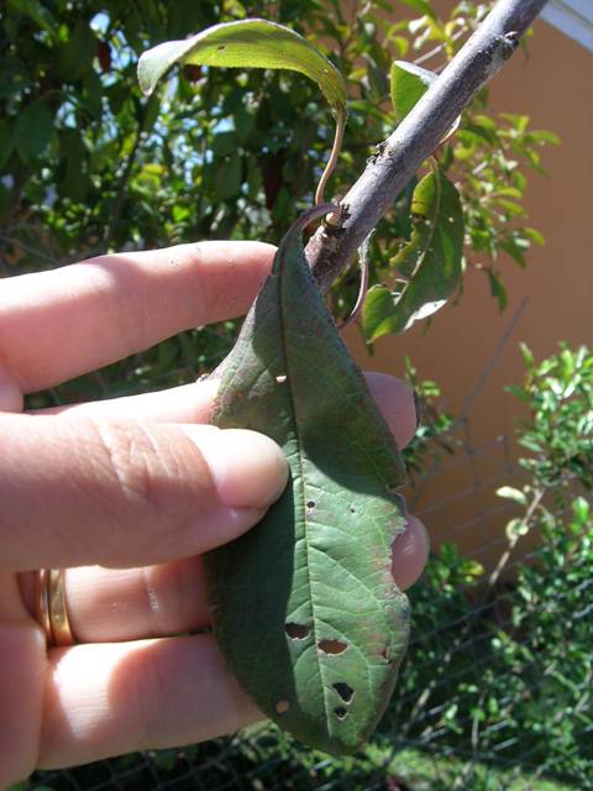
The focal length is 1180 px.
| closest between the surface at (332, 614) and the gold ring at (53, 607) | surface at (332, 614) |
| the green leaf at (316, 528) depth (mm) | 196 |
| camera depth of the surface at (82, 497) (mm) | 192 |
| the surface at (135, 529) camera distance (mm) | 197 |
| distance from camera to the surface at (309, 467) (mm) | 199 |
